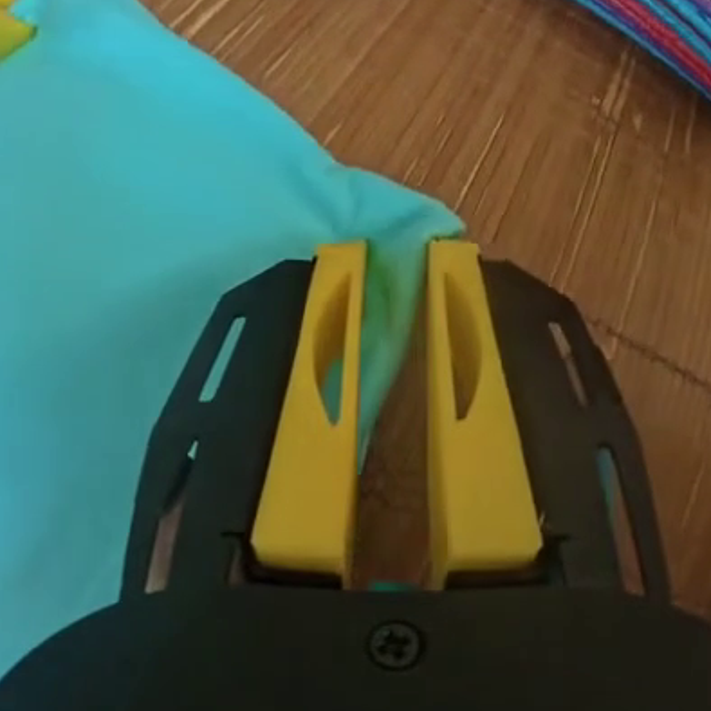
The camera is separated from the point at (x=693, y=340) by 22.6cm.
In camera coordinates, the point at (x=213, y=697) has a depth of 4.8cm.
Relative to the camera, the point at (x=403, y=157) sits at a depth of 23.5cm.
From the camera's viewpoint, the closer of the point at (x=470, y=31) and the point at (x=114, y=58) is the point at (x=114, y=58).
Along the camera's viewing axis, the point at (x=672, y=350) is 22.5cm out.
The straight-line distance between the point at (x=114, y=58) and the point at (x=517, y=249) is 22.7cm.
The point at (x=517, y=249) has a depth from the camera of 23.0cm.
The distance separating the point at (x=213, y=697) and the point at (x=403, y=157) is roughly 23.3cm.
